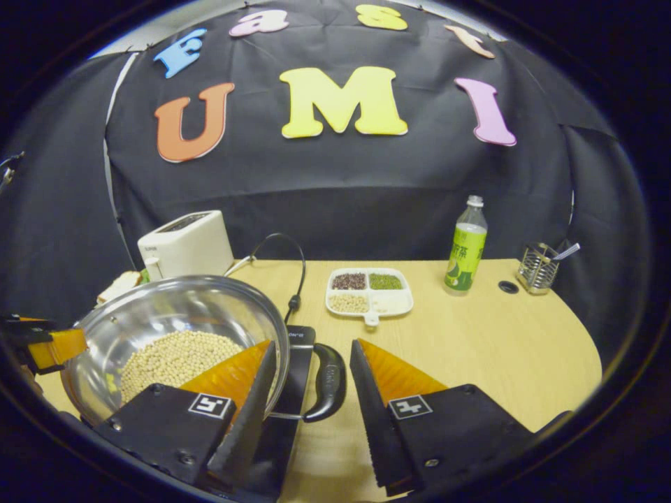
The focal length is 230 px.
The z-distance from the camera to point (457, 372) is 9.4 in.
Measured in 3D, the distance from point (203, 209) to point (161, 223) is 7.0 in.
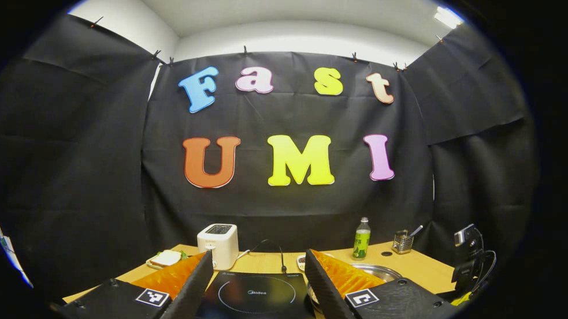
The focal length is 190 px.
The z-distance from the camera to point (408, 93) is 41.9 in.
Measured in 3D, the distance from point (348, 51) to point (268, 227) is 63.8 in.
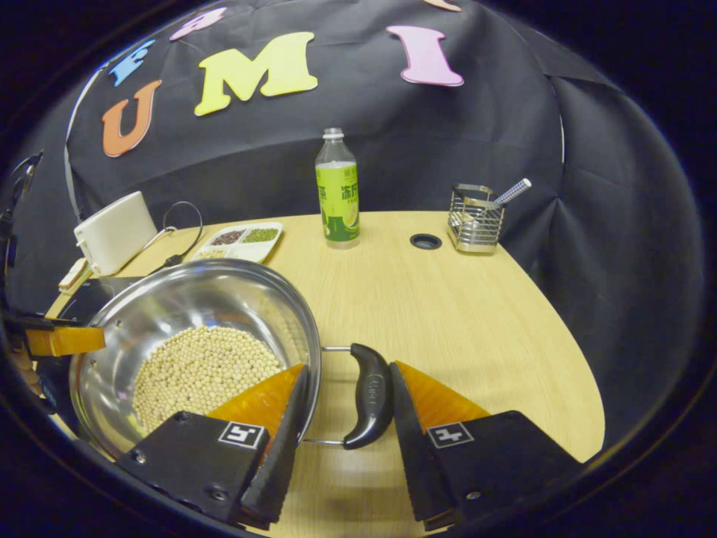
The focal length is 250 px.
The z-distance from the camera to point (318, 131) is 20.1 in.
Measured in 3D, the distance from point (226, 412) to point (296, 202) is 24.6 in.
